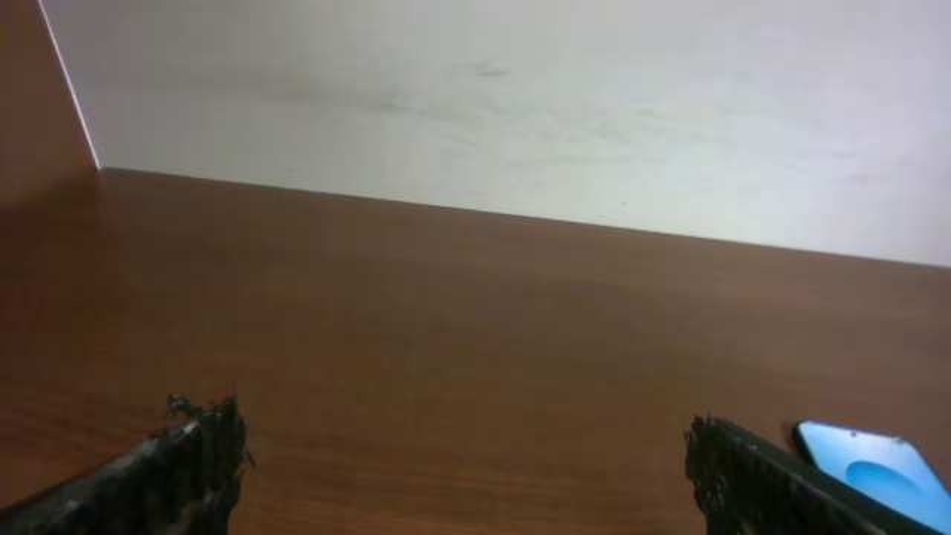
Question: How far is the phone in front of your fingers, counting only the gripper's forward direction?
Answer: ~15.7 cm

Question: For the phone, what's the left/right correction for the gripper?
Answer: Right 26.2 cm

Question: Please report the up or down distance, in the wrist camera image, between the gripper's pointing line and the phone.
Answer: Down 18.1 cm

